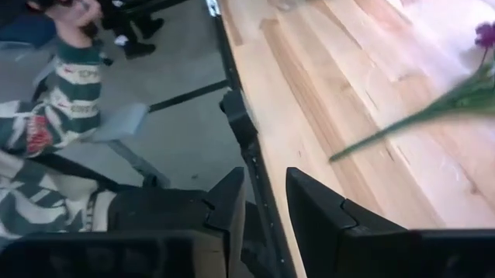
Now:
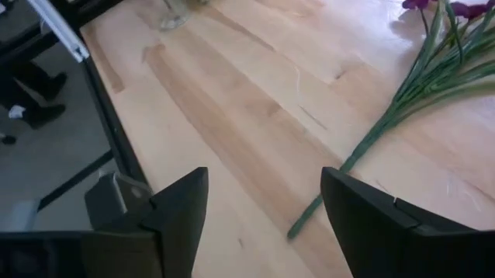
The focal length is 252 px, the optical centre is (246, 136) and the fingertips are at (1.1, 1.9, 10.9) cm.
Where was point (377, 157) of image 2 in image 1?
[404, 134]
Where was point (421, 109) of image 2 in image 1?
[450, 115]
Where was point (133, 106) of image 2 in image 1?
[247, 58]
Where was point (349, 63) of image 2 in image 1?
[414, 73]
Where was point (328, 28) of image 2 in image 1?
[408, 43]
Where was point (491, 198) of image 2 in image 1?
[468, 177]
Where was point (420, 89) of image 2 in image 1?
[454, 101]
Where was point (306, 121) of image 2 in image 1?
[366, 100]
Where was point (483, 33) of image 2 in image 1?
out of view
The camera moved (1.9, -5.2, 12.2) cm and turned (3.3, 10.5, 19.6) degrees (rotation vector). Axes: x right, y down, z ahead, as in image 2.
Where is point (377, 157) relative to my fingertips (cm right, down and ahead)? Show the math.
Same point in image 1: (404, 134)
Lens distortion: small
With the camera's turn undone = (404, 134) rotated by (-3.3, -10.5, -19.6) degrees = (340, 107)
Disparity in y = 107 - 157 = -50 px
Pixels from centre = 107 - 136 = -29 px
Depth = (focal length * move down - pixels from centre * move ahead) / disparity = (252 * (-5.2) - (-29) * 12.2) / (-50) = (-1310.4 - (-353.8)) / (-50) = -956.6 / (-50) = 19.1 cm
Right of the camera = (x - centre x) * depth / focal length = (377 - 246) * 19.1 / 252 = 9.9 cm
Down from the camera = (y - centre y) * depth / focal length = (157 - 136) * 19.1 / 252 = 1.6 cm
From the fingertips = (right, down, depth) - fingertips = (9.9, 1.6, 19.1) - (1.1, 1.9, 10.9) = (8.8, -0.3, 8.2) cm
Is that point where the fingertips would close? no
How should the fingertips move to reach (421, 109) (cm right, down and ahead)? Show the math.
Same point in image 1: (450, 115)
Lens distortion: small
With the camera's turn undone = (450, 115) rotated by (-3.3, -10.5, -19.6) degrees = (368, 79)
Disparity in x = 368 - 421 = -53 px
Pixels from centre = 368 - 246 = 122 px
Depth = (focal length * move right - pixels from centre * move ahead) / disparity = (252 * 1.9 - 122 * 12.2) / (-53) = (478.8 - 1488.4) / (-53) = -1009.6 / (-53) = 19.0 cm
Right of the camera = (x - centre x) * depth / focal length = (421 - 246) * 19.0 / 252 = 13.2 cm
Down from the camera = (y - centre y) * depth / focal length = (109 - 136) * 19.0 / 252 = -2.0 cm
From the fingertips = (right, down, depth) - fingertips = (13.2, -2.0, 19.0) - (1.1, 1.9, 10.9) = (12.1, -3.9, 8.1) cm
Is that point where the fingertips would close? no
